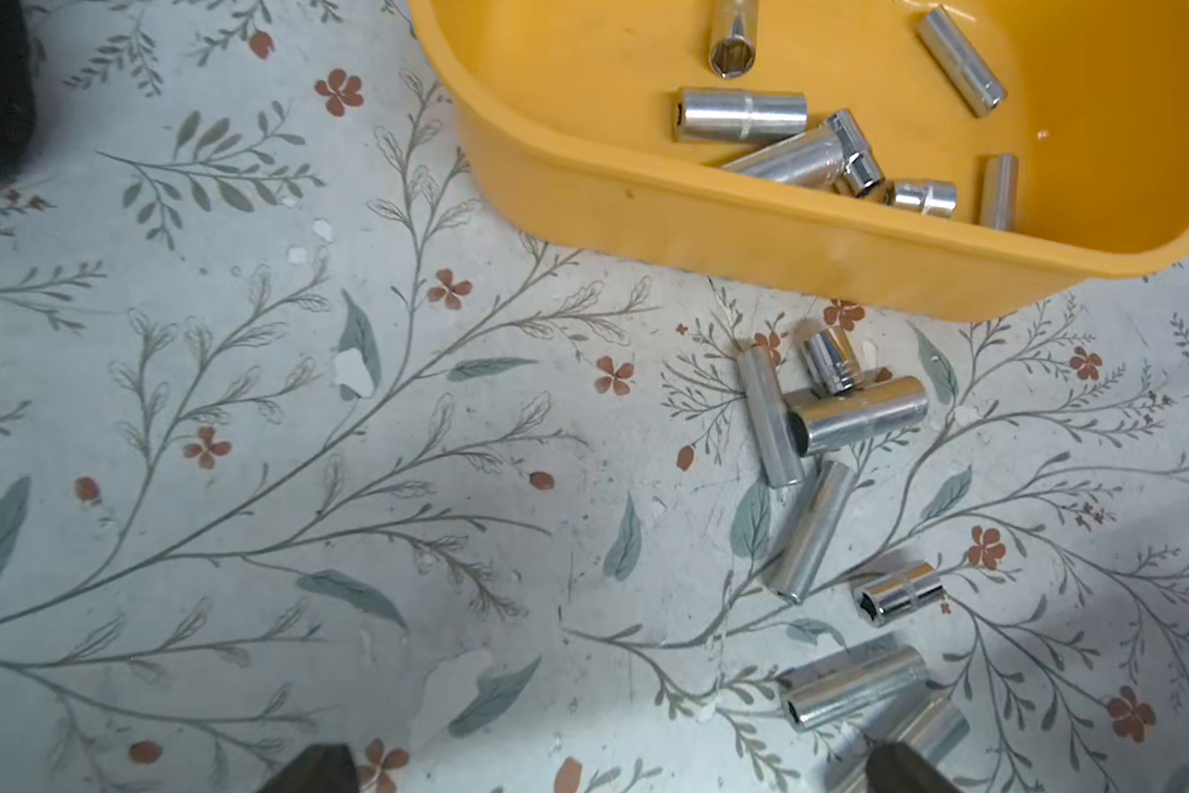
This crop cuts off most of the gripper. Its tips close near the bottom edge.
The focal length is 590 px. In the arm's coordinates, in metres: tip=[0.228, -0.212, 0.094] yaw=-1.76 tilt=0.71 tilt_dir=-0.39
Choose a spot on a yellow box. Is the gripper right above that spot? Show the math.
Yellow box: at (561, 14)
Going straight down, the gripper lands at: (579, 686)
Gap right in the image: about -0.010 m
Gap up in the image: about 0.227 m
Image right, in the arm's axes = (cos(yaw), sin(yaw)) = (cos(-1.76), sin(-1.76)) = (-0.188, -0.982)
Image up, in the arm's axes = (-sin(yaw), cos(yaw)) = (0.982, -0.188)
Move = gap right * image right + gap up * image up = -0.010 * (-0.188, -0.982) + 0.227 * (0.982, -0.188) = (0.225, -0.033) m
Goal = tip + move = (0.228, -0.212) + (0.225, -0.033) = (0.453, -0.245) m
Length of the move = sqrt(0.225^2 + (-0.033)^2) = 0.227 m
Lined up (within 0.02 m)? 0.227 >= 0.02, so no
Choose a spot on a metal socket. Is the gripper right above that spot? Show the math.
Metal socket: at (952, 50)
Going straight down, the gripper lands at: (579, 686)
Gap right in the image: about 0.149 m
Gap up in the image: about 0.227 m
Image right, in the arm's axes = (cos(yaw), sin(yaw)) = (cos(-1.76), sin(-1.76)) = (-0.188, -0.982)
Image up, in the arm's axes = (-sin(yaw), cos(yaw)) = (0.982, -0.188)
Move = gap right * image right + gap up * image up = 0.149 * (-0.188, -0.982) + 0.227 * (0.982, -0.188) = (0.195, -0.189) m
Goal = tip + move = (0.228, -0.212) + (0.195, -0.189) = (0.423, -0.401) m
Length of the move = sqrt(0.195^2 + (-0.189)^2) = 0.272 m
Lined up (within 0.02 m)? 0.272 >= 0.02, so no
